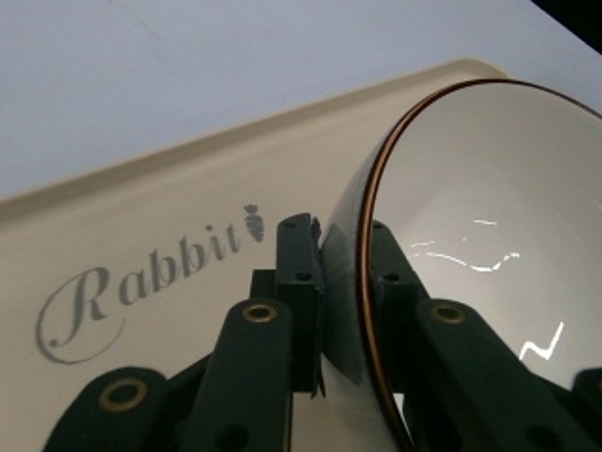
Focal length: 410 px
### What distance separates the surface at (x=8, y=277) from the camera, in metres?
approximately 0.15 m

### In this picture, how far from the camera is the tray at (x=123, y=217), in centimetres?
approximately 17 cm

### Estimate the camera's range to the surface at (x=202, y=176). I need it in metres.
approximately 0.20 m

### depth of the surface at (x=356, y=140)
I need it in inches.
approximately 10 in

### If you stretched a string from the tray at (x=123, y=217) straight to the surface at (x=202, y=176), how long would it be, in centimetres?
approximately 4 cm

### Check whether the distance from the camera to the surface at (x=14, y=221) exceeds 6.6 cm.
yes

